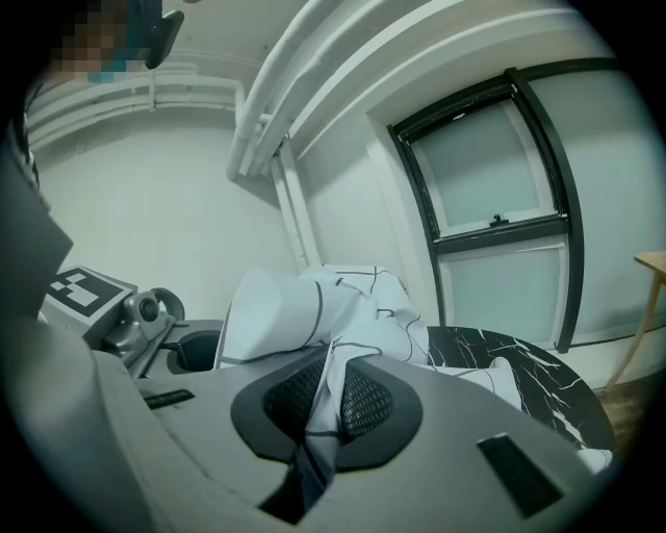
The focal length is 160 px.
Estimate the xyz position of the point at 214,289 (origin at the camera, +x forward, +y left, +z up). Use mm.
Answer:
(1046, 902, -188)

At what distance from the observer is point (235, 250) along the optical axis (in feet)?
3.900

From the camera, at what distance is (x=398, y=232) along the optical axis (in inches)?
31.57

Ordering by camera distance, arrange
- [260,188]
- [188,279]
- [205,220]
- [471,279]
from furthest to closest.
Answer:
1. [260,188]
2. [205,220]
3. [188,279]
4. [471,279]

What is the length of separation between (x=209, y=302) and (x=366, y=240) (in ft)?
4.057

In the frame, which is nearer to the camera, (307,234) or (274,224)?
(307,234)

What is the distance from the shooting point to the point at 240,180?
1.262 metres

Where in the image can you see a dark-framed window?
[489,183]

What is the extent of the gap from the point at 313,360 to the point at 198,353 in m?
0.098

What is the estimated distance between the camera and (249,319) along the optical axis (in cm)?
8.6

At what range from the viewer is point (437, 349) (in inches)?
14.50

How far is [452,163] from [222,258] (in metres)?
1.767

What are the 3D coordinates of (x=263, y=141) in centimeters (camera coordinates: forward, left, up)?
(92.9, 50.1, 92.5)

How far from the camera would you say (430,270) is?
0.908 m

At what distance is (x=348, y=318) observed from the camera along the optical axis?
0.106 metres

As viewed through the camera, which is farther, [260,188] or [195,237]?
[260,188]

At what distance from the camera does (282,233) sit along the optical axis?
4.855 feet

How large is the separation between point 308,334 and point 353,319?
33 millimetres
